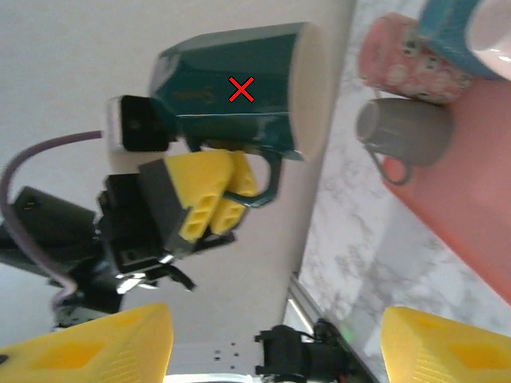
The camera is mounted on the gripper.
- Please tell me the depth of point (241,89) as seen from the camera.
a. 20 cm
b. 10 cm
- a
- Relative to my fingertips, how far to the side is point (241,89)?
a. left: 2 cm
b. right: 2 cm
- a
